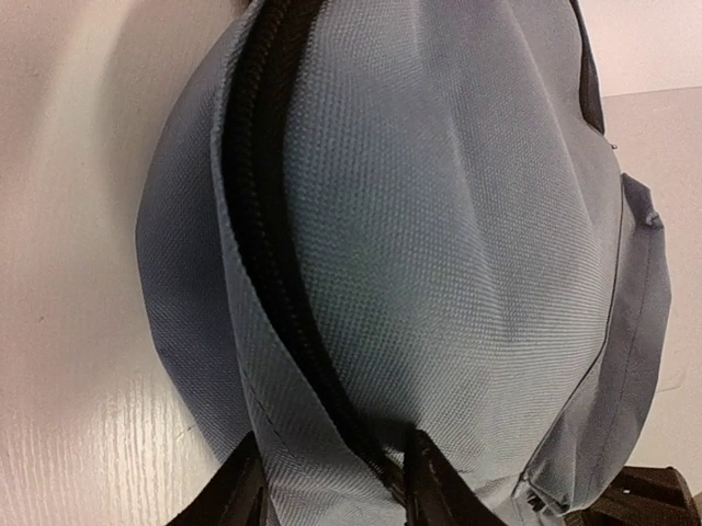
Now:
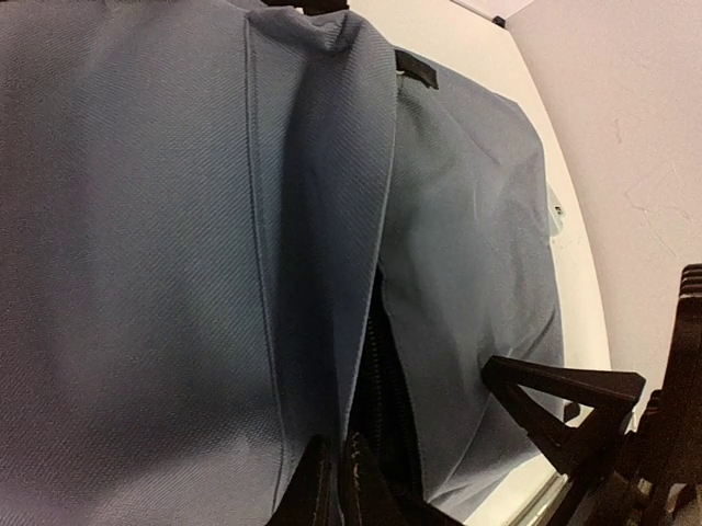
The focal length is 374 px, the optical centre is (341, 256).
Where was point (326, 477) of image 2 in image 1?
on the gripper
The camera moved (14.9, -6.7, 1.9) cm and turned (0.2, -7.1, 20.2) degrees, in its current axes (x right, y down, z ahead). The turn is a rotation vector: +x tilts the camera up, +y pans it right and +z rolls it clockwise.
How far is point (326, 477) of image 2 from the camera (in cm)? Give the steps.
Same point in image 1: it moves with the camera, so can't triangulate
Estimated depth ≈ 7.2 cm
